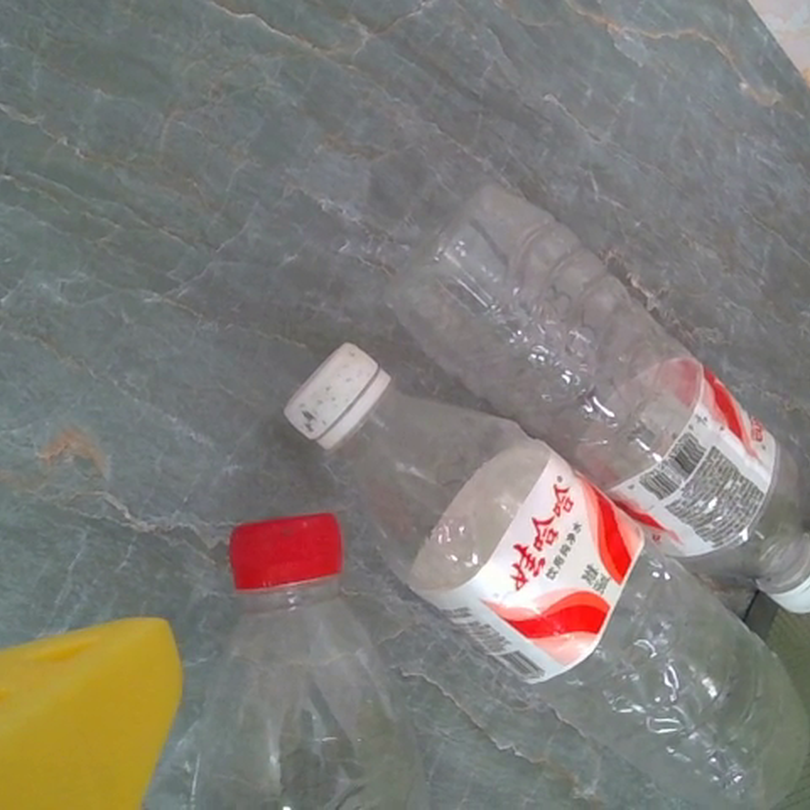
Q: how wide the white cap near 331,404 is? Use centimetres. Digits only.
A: 2.0
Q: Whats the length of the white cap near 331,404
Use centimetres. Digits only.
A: 3.1
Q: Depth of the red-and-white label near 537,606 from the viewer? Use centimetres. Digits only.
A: 20.4
